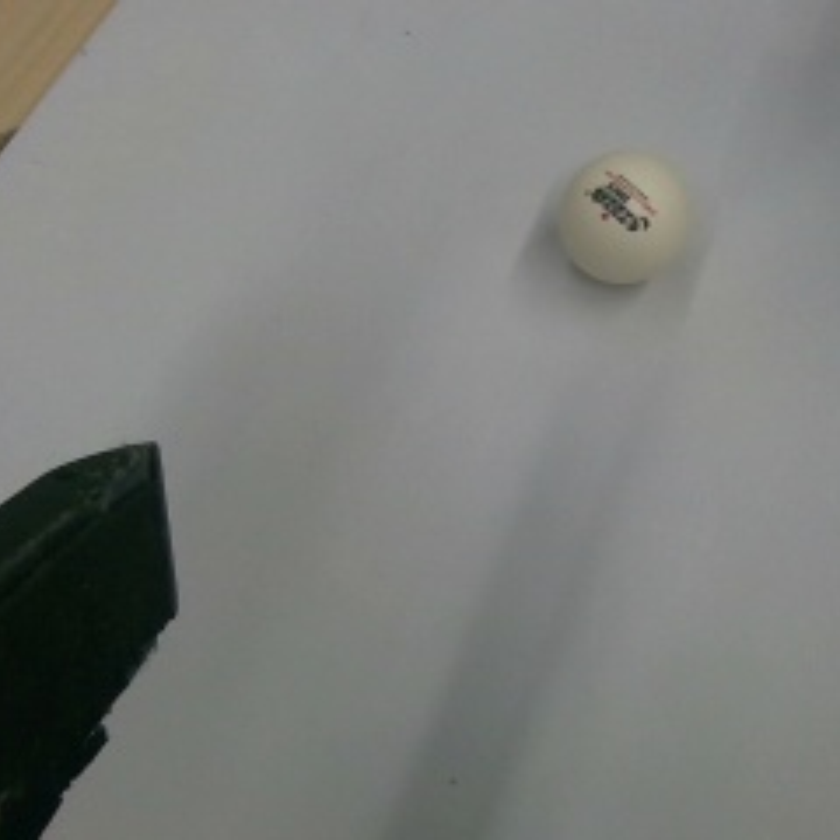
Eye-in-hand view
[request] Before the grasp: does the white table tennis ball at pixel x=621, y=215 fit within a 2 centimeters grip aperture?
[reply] nope
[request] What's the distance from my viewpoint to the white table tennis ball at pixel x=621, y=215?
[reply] 22.0 centimeters
